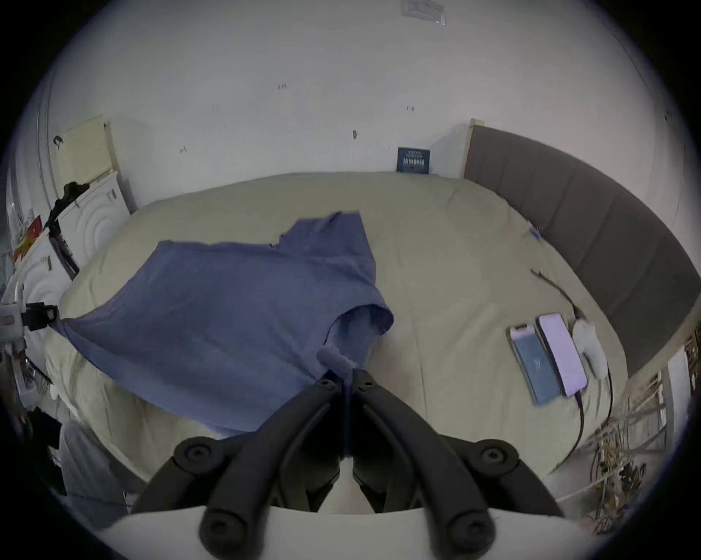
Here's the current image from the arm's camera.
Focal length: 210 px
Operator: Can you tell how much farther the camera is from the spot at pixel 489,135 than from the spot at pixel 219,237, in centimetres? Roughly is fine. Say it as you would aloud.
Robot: Sixteen centimetres.
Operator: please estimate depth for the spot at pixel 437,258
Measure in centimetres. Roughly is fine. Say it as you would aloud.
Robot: Forty centimetres.
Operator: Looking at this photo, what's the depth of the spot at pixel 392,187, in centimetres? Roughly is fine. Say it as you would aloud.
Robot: Seventy-one centimetres.
